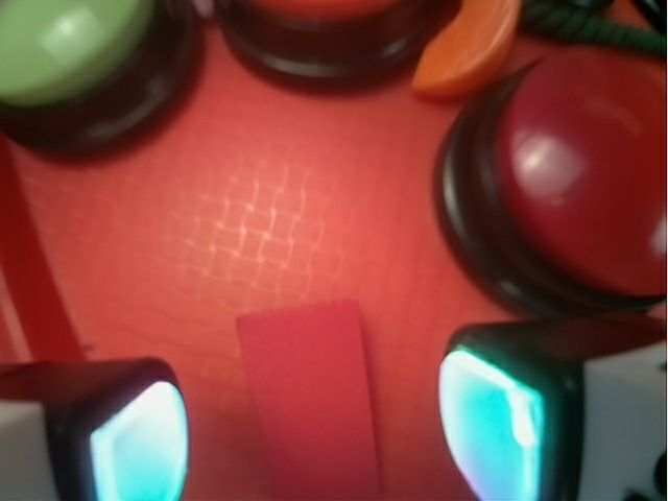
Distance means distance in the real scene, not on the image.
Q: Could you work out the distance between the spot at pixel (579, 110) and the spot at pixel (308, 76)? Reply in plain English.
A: ~8.2 centimetres
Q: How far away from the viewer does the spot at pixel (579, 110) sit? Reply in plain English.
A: The depth is 8.2 centimetres.
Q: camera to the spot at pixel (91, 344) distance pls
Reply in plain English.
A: It's about 11.0 centimetres away.
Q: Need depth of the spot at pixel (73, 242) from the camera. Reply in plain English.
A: About 11.7 centimetres.
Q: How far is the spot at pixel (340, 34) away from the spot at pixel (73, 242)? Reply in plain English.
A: Around 11.4 centimetres.
